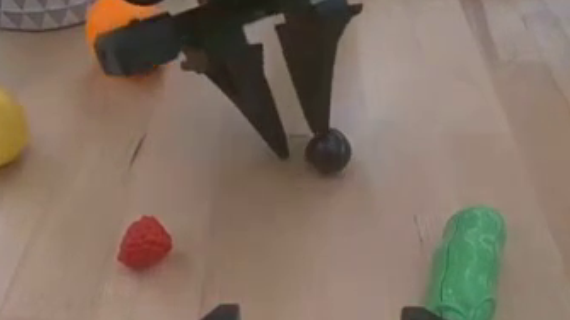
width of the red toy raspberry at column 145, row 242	2.6 cm.
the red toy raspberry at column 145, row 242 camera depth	27.3 cm.
